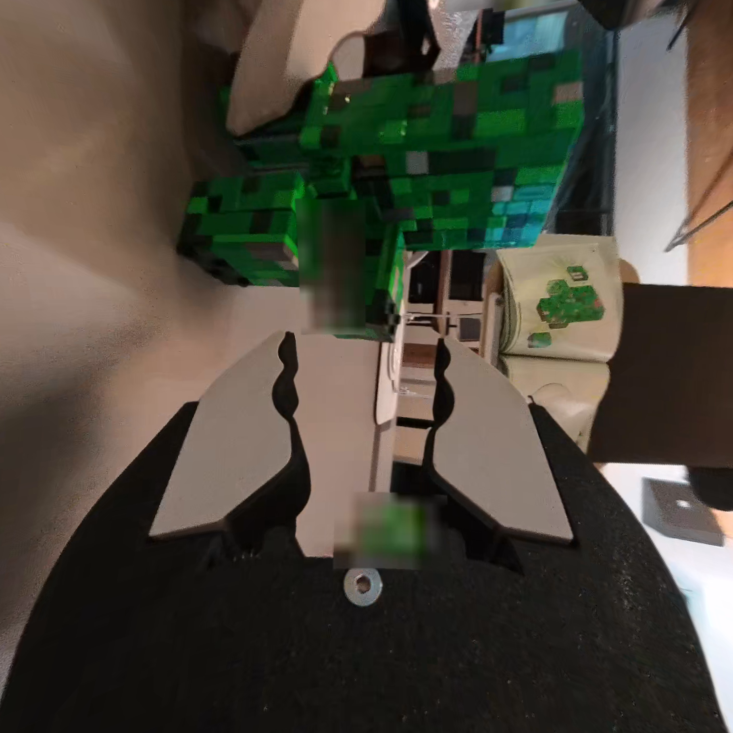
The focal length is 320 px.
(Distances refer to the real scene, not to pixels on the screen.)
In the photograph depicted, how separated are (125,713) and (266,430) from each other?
0.049 meters

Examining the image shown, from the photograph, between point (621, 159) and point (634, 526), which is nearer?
point (634, 526)

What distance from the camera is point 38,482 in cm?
9.3

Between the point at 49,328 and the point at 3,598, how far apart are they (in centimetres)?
7.3

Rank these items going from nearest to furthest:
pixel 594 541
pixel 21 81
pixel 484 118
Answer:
1. pixel 594 541
2. pixel 21 81
3. pixel 484 118

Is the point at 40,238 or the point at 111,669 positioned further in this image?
the point at 40,238

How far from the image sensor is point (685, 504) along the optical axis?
9.807 ft

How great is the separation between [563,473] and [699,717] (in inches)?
1.42

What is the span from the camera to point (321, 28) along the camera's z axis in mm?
119

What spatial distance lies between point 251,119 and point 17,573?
167 millimetres

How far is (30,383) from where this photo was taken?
0.292ft

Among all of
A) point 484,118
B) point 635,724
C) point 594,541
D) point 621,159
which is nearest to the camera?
point 635,724

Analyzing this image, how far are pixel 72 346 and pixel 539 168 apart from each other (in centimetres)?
16.7

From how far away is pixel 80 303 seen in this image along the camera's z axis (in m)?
0.099

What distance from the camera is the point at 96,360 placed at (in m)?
0.105

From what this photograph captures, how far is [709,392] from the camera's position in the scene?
0.514m

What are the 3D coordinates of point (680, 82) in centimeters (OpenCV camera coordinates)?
(349.4, -316.0, 354.5)

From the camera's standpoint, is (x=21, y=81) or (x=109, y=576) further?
(x=21, y=81)

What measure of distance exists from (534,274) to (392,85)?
399 millimetres

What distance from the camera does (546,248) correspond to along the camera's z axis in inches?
18.52

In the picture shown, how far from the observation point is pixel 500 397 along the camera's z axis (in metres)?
0.092

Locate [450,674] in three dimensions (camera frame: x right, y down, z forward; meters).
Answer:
(0.011, 0.039, 0.042)

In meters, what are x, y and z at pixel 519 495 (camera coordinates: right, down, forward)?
(0.031, 0.026, 0.067)
